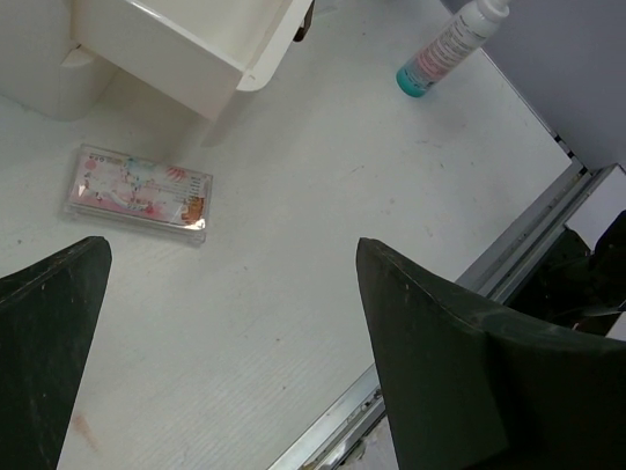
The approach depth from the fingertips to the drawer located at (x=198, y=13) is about 28.0 cm.
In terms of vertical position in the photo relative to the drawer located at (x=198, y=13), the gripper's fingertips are further down.
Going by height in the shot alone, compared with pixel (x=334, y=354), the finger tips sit higher.
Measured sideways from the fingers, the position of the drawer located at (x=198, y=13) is 3.8 cm to the left.
